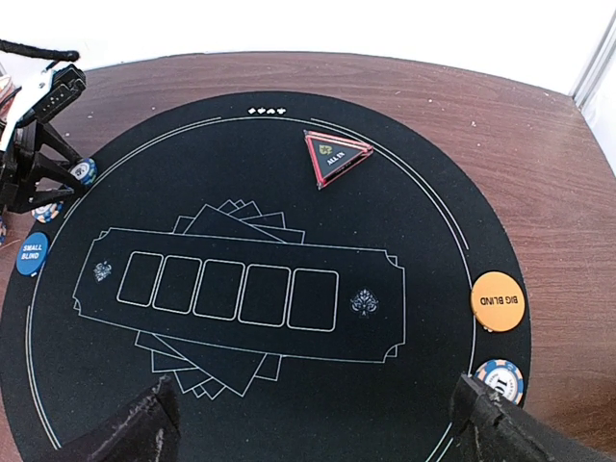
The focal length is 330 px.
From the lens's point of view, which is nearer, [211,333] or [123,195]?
[211,333]

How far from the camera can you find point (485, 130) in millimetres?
328

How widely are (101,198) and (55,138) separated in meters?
0.087

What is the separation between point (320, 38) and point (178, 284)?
388mm

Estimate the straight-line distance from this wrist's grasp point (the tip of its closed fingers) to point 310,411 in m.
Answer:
0.116

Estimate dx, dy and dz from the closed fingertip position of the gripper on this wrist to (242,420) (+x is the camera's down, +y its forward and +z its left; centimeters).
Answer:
(7.1, 9.4, 4.8)

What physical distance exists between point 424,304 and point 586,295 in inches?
6.67

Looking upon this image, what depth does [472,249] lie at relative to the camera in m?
0.248

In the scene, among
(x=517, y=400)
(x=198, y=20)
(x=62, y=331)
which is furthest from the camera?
(x=198, y=20)

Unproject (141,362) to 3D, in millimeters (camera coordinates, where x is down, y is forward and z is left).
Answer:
(98, 203, 126)

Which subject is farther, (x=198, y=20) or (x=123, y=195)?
(x=198, y=20)

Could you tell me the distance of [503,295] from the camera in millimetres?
222

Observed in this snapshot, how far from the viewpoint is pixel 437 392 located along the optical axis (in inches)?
7.55

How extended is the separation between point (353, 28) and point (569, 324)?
0.444m

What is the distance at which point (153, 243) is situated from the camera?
256 mm

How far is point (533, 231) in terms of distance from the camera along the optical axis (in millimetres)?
258

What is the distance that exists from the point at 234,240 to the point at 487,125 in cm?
30.7

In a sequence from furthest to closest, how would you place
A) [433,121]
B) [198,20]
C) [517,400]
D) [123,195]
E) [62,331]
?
1. [198,20]
2. [433,121]
3. [123,195]
4. [62,331]
5. [517,400]

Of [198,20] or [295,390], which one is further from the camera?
[198,20]

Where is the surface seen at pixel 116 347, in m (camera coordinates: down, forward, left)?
(0.091, 0.208, 0.150)

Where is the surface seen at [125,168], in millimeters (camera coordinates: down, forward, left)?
(-63, 302, 197)

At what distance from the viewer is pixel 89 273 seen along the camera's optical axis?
24.0cm

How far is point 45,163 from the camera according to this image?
0.224m

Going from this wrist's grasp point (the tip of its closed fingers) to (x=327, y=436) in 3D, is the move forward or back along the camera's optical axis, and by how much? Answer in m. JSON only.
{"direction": "forward", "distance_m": 0.088}

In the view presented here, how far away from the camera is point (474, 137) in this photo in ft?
1.054

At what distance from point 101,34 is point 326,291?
56.9cm

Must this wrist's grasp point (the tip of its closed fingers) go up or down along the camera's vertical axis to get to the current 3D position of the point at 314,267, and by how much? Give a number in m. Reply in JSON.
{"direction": "up", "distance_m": 0.026}
